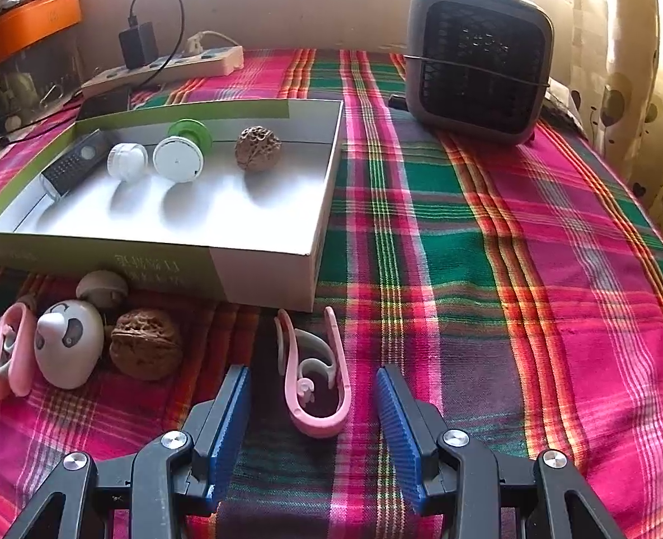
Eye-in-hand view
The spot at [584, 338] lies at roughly 137 mm from the camera.
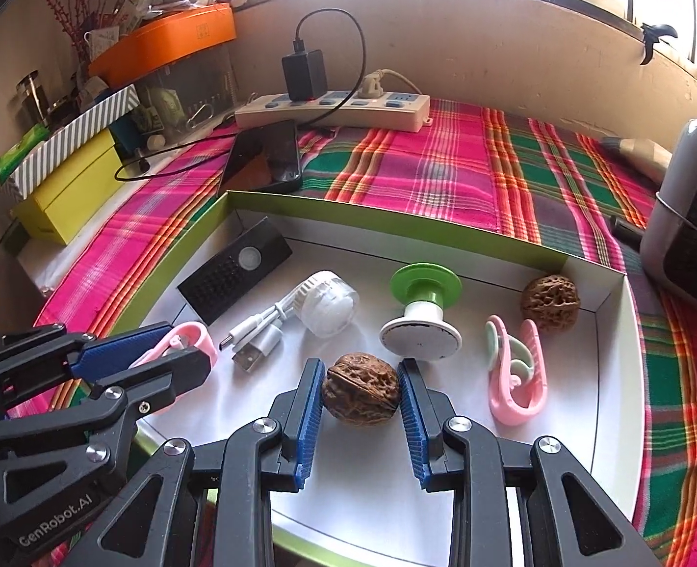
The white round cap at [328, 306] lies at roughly 130 mm from the camera.
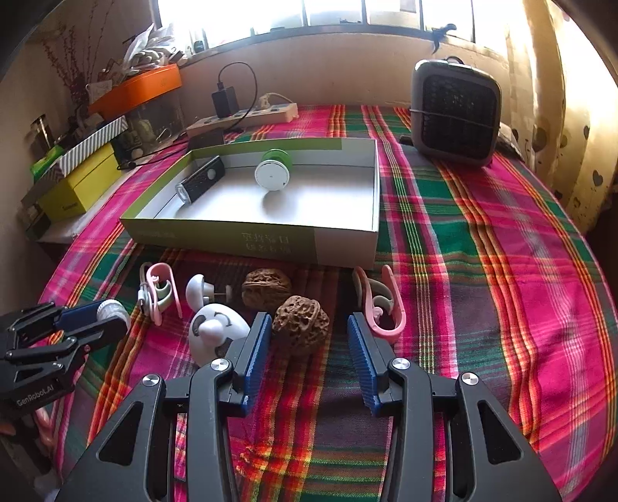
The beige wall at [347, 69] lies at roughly 430 mm from the camera.
